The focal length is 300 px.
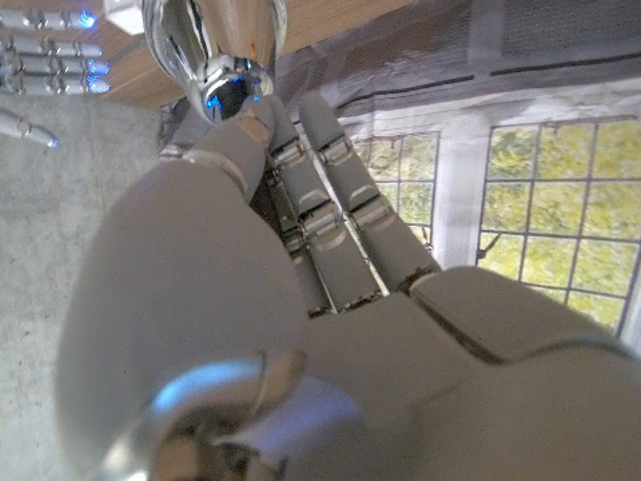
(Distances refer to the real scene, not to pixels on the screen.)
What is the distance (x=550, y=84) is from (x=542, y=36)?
62 millimetres

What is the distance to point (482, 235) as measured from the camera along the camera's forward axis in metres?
0.503

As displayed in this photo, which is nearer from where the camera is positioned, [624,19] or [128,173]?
[624,19]

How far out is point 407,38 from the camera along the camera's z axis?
534 millimetres

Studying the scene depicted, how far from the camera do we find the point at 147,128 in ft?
3.141

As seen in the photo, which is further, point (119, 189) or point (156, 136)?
point (156, 136)

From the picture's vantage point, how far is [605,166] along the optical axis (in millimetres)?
437

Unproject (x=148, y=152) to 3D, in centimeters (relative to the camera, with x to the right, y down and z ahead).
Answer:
(-60.4, -28.3, 96.3)

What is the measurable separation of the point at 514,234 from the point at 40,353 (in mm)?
1080

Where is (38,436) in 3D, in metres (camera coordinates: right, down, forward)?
(-0.757, 0.484, 0.672)

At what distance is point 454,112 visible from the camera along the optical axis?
1.619 feet

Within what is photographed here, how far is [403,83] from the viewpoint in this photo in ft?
1.719

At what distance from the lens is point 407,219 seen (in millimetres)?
544

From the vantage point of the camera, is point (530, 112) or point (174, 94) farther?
point (174, 94)

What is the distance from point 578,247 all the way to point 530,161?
0.122 metres

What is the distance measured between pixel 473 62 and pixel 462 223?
21.7 centimetres

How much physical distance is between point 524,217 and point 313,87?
41.9 cm

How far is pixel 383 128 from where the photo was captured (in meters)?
0.538

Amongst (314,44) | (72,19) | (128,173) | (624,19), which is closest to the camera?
(72,19)

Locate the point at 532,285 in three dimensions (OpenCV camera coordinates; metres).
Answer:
(0.301, 0.061, 0.490)

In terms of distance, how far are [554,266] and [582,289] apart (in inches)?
1.58

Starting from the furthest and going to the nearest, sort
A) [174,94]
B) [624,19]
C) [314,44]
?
[174,94] → [314,44] → [624,19]

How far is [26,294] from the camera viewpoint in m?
0.650
